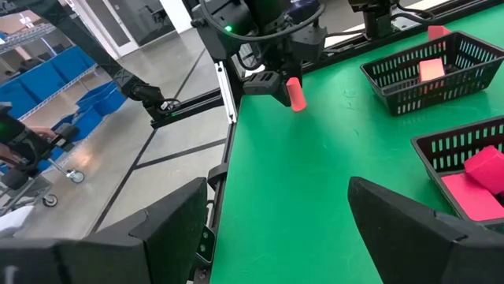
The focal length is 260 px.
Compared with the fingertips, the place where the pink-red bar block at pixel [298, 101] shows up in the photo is higher.
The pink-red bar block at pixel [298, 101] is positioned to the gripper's right.
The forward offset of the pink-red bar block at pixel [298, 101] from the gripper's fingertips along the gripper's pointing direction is 37.9 cm.
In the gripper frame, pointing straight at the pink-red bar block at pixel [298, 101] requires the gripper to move down.
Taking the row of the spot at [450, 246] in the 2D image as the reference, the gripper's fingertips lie above it.
